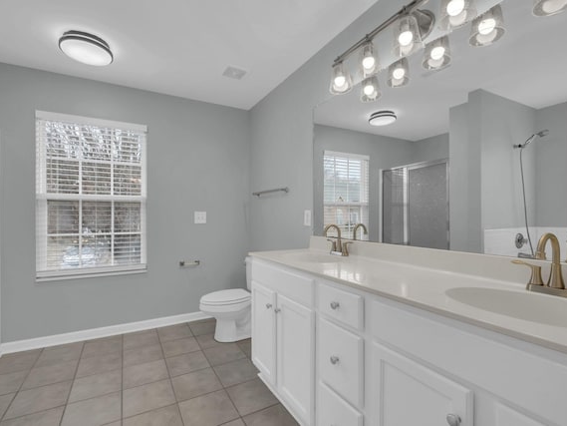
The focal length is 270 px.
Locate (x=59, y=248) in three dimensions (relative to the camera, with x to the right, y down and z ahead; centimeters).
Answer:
(-208, 33, 239)

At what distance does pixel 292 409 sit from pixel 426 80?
6.34 feet

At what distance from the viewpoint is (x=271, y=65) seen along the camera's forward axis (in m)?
2.38

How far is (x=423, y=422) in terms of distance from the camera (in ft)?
2.79

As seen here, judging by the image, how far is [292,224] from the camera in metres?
2.52

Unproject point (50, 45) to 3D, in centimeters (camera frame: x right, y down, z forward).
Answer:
(-180, -129, 199)

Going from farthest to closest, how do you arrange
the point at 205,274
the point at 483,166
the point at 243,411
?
the point at 205,274
the point at 243,411
the point at 483,166

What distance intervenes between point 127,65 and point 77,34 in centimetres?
45

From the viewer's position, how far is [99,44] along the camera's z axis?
1.94 meters

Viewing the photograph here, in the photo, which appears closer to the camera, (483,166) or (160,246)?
(483,166)

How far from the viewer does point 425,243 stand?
1483 mm

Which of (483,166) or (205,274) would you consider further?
(205,274)

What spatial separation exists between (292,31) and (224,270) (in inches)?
97.3

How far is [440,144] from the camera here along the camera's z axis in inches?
57.8

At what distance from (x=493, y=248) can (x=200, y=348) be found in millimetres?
2256

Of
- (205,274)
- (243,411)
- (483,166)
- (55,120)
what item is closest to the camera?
(483,166)

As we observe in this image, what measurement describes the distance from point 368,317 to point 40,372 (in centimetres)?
246

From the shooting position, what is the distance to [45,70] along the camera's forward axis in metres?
2.32

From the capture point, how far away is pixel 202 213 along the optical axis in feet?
10.0

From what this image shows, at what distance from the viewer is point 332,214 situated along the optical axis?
82.3 inches

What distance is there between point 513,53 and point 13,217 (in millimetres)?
3517

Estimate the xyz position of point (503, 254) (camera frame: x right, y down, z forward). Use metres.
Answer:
(0.93, 0.18, 1.20)

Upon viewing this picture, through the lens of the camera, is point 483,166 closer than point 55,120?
Yes
